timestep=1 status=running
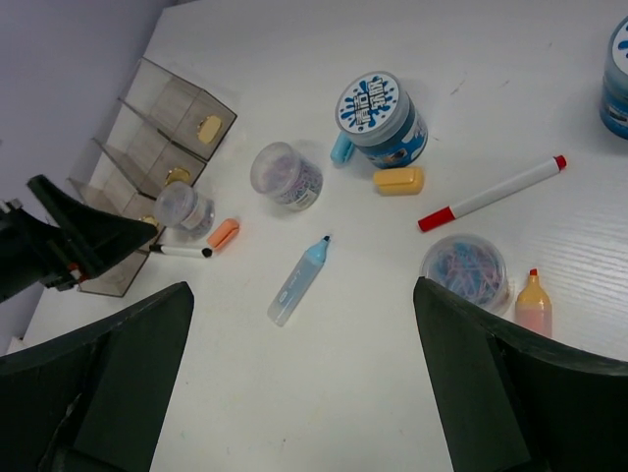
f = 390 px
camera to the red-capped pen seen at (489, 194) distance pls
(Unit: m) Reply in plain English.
Somewhere near 0.320 m.
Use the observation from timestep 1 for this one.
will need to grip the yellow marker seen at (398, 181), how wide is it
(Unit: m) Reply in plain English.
The yellow marker seen at (398, 181): about 0.024 m.
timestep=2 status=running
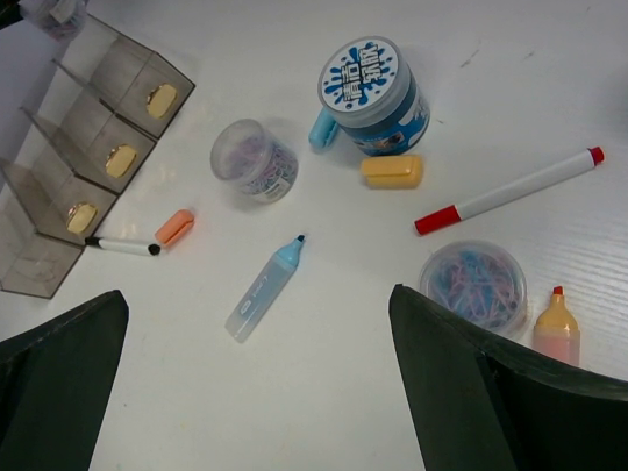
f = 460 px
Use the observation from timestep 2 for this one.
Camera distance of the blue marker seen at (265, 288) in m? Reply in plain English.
The blue marker seen at (265, 288) sits about 0.383 m away.
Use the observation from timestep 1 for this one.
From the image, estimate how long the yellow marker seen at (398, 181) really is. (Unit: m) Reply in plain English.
Approximately 0.047 m.
